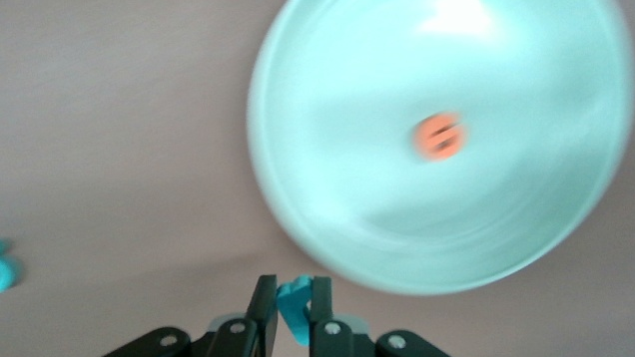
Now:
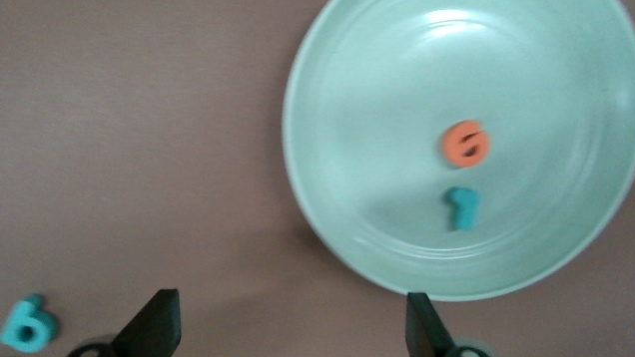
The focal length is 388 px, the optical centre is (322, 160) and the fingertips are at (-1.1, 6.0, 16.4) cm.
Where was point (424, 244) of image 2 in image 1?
[387, 237]
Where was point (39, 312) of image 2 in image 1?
[5, 255]
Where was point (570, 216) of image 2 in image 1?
[536, 221]
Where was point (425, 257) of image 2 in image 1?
[387, 250]
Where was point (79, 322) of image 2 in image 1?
[44, 270]
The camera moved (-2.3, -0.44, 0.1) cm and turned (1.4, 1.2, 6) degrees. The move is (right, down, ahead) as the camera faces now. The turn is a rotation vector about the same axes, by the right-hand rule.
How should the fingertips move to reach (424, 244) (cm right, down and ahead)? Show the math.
Match in image 1: (387, 237)
Lens distortion: small
Without the rotation = (387, 237) rotated by (-1.4, -1.2, -6) degrees = (387, 240)
Disparity in x = 387 - 424 = -37 px
Pixels from centre = 387 - 322 = 65 px
Depth = (focal length * move right - pixels from centre * move ahead) / disparity = (388 * (-2.3) - 65 * 0.1) / (-37) = (-892.4 - 6.5) / (-37) = -898.9 / (-37) = 24.3 cm
Right of the camera = (x - centre x) * depth / focal length = (424 - 322) * 24.3 / 388 = 6.4 cm
Down from the camera = (y - centre y) * depth / focal length = (244 - 160) * 24.3 / 388 = 5.3 cm
From the fingertips = (right, down, depth) - fingertips = (6.4, 5.3, 24.3) - (-1.1, 6.0, 16.4) = (7.5, -0.7, 7.9) cm
Would the fingertips close on that exact spot? no
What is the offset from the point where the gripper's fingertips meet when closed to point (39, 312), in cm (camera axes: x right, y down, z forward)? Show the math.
Match in image 1: (5, 255)
Lens distortion: small
Without the rotation = (5, 255) rotated by (-1.4, -1.2, -6) degrees = (1, 301)
Disparity in x = 1 - 39 = -38 px
Pixels from centre = 1 - 322 = -321 px
Depth = (focal length * move right - pixels from centre * move ahead) / disparity = (388 * (-2.3) - (-321) * 0.1) / (-38) = (-892.4 - (-32.1)) / (-38) = -860.3 / (-38) = 22.6 cm
Right of the camera ~ -16.7 cm
Down from the camera ~ 9.0 cm
From the fingertips = (right, down, depth) - fingertips = (-16.7, 9.0, 22.6) - (-1.1, 6.0, 16.4) = (-15.6, 3.0, 6.2) cm
Would the fingertips close on that exact spot? no
